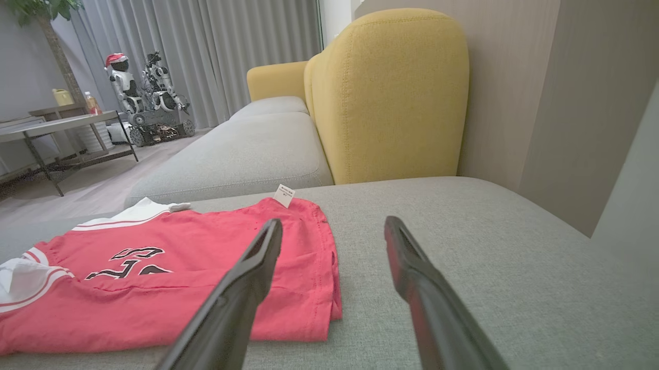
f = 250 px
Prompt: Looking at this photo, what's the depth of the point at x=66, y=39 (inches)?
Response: 106 in

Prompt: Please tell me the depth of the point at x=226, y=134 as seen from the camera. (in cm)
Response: 103 cm

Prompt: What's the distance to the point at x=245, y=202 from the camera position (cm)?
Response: 44 cm

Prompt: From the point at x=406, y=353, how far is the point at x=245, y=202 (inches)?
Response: 13 in

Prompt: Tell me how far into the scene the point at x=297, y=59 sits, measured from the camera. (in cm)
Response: 330 cm

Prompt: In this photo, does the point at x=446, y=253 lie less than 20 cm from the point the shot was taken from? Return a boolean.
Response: False

